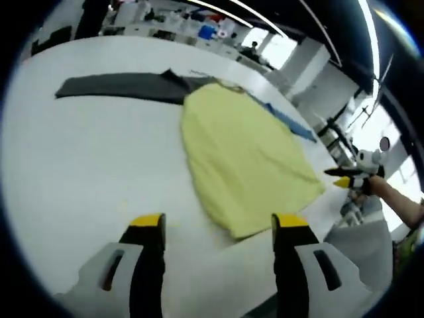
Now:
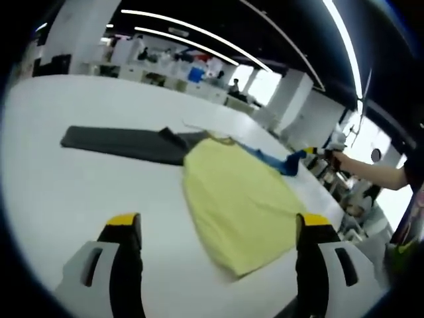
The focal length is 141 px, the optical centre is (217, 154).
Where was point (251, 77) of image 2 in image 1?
[265, 40]
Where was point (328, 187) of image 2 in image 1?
[335, 160]
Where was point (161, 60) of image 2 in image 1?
[169, 18]
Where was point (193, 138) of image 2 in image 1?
[198, 81]
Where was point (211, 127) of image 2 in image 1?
[219, 76]
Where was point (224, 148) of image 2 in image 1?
[231, 95]
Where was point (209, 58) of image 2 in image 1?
[221, 19]
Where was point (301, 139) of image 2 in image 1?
[312, 108]
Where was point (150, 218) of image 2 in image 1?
[137, 157]
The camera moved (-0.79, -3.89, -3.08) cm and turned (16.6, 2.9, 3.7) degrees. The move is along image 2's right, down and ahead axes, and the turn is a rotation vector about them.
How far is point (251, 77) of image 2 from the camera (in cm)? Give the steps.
Same point in image 1: (265, 40)
Lens distortion: too large to triangulate
Depth ≈ 589.1 cm
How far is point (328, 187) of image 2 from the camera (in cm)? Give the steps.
Same point in image 1: (335, 160)
Lens distortion: too large to triangulate
Depth ≈ 172.8 cm
